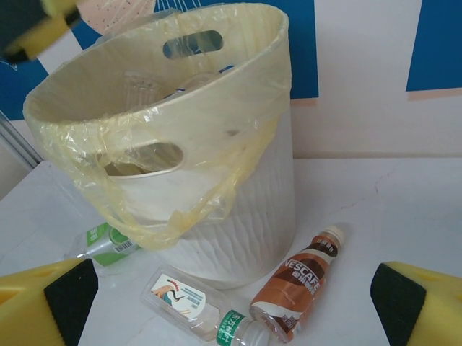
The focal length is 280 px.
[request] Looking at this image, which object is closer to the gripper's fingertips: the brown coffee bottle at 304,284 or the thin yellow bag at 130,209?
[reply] thin yellow bag
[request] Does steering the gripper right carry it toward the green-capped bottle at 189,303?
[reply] No.
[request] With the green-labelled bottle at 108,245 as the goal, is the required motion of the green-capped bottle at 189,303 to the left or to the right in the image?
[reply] left
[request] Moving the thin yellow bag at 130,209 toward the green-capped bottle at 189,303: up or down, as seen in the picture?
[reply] down
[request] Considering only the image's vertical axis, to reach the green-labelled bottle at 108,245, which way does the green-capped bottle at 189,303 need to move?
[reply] up
